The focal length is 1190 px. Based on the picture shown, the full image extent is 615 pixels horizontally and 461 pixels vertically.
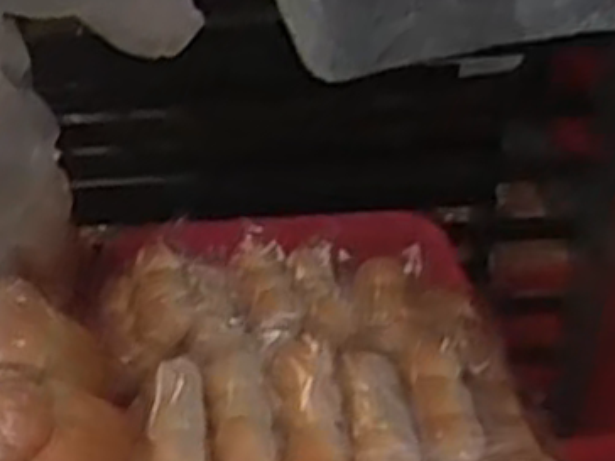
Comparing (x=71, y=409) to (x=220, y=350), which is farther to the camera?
(x=220, y=350)

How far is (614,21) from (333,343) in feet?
1.009

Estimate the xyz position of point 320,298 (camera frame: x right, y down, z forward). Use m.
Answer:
(0.009, 0.050, 0.891)

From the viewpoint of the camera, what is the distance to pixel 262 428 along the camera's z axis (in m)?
0.768

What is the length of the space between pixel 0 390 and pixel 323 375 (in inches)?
8.46

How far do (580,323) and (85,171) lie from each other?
0.563 meters

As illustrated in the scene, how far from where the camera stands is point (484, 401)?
0.817 metres

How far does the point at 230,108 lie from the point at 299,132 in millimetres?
78

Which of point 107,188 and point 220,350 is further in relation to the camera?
point 107,188

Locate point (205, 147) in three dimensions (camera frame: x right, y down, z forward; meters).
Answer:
(-0.113, -0.091, 1.319)

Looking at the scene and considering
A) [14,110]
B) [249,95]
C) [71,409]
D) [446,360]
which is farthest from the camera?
[249,95]

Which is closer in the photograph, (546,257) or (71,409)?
(71,409)

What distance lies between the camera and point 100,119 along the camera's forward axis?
4.202ft

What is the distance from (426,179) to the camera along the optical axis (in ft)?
4.526

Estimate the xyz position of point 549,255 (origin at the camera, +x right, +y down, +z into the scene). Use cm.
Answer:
(28.7, 3.2, 146.4)

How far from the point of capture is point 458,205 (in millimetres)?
1433

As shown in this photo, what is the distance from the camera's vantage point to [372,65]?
0.934 metres

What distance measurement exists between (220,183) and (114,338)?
51.7cm

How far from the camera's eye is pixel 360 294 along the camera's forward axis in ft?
2.967

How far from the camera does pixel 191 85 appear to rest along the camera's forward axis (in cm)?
125.0

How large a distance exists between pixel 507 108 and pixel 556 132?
102 millimetres

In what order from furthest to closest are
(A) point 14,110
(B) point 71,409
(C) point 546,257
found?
(C) point 546,257
(A) point 14,110
(B) point 71,409

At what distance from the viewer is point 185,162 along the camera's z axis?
1.335 m
